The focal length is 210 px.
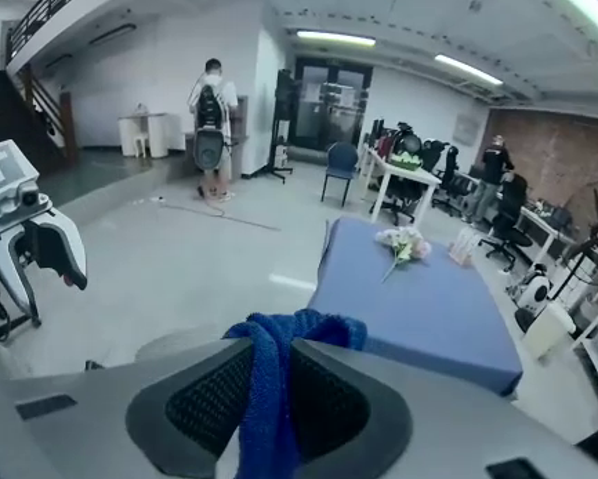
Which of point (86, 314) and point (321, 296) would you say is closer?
point (321, 296)

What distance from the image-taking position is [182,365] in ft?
0.212

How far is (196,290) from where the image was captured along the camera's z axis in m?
1.264

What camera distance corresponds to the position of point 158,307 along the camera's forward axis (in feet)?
3.534

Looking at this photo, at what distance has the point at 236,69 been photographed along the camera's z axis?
244.4cm

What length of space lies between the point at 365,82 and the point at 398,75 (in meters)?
0.760

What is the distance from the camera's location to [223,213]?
2.210m

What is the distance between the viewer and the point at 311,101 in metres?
4.377

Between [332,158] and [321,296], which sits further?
[332,158]

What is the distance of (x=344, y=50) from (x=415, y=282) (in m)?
4.980

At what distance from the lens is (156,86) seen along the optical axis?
2.558 m

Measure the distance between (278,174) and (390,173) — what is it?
2.063 meters

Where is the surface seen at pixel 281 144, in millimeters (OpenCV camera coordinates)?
(-295, -1695, 3510)

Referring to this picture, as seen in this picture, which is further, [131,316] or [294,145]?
[294,145]

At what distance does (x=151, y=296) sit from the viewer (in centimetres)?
112.7

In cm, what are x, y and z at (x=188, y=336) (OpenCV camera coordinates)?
(-33.5, 30.2, 55.7)

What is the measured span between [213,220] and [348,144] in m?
2.119
